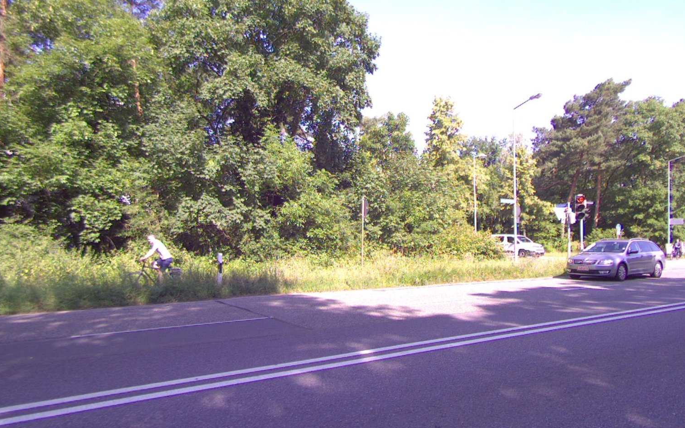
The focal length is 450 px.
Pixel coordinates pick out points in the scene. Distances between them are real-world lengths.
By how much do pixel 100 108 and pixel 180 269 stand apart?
11.1 metres

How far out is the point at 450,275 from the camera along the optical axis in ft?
49.8

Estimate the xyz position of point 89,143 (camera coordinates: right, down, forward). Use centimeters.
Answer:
(-944, -252, 1636)

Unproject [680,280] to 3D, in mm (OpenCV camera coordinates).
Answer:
(10314, 1967, 14142)

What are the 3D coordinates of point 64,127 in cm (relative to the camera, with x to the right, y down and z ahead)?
(-996, -298, 1568)

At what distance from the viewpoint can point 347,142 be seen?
25972mm

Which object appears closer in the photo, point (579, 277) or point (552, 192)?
point (579, 277)

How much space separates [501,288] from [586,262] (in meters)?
6.43

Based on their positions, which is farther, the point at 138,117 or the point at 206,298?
the point at 138,117

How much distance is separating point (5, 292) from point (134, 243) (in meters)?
6.50

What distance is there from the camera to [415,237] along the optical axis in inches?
832

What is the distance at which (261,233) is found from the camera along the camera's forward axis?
17.4 meters

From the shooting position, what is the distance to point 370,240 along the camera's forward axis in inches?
789

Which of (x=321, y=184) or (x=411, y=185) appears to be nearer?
(x=321, y=184)

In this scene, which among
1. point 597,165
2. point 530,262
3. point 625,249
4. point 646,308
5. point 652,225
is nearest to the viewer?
point 646,308

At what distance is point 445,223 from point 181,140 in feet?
51.0

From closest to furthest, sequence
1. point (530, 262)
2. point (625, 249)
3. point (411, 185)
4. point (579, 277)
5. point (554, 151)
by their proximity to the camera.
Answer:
point (579, 277) < point (625, 249) < point (530, 262) < point (411, 185) < point (554, 151)

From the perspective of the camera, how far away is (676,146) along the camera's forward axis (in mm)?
43944

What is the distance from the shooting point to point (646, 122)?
155 feet

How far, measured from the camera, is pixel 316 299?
9.84 meters

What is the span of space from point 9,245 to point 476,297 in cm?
1368

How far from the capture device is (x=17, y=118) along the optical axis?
15.3m

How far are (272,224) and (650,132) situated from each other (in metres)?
48.5
